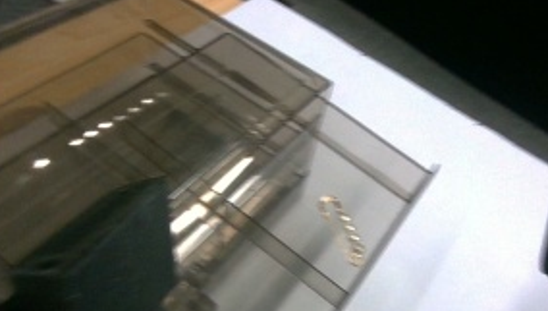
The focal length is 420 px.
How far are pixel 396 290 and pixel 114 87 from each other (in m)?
0.217

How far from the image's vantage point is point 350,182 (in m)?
0.312

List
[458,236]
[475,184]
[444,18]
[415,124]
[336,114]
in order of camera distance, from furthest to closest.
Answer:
[444,18] > [415,124] > [475,184] > [458,236] > [336,114]

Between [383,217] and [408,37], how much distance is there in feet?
4.331

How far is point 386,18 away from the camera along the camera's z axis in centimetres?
148.1

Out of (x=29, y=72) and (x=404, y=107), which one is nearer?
(x=29, y=72)

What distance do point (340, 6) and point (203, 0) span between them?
124.6 cm

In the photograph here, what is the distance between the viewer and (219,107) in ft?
0.861

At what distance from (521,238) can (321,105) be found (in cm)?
20.2

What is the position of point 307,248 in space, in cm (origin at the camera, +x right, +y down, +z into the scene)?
(2.3, 6.2, 27.4)

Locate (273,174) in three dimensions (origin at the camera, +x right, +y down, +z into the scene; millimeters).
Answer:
(0, 10, 220)

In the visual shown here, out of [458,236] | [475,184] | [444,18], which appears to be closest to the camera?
[458,236]

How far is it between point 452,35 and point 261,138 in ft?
4.456

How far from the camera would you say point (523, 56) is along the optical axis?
48.37 inches

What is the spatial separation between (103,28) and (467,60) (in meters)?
1.359

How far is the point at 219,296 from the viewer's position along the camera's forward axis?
24.9 centimetres

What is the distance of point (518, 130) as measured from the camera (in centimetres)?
137.2

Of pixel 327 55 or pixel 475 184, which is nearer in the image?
pixel 475 184

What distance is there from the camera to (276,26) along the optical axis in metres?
0.419

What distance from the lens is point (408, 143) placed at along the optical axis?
34.2cm

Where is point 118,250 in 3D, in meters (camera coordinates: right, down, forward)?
(-0.025, 0.016, 0.071)

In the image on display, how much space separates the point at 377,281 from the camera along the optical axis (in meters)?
0.264

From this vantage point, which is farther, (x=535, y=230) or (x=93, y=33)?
(x=535, y=230)
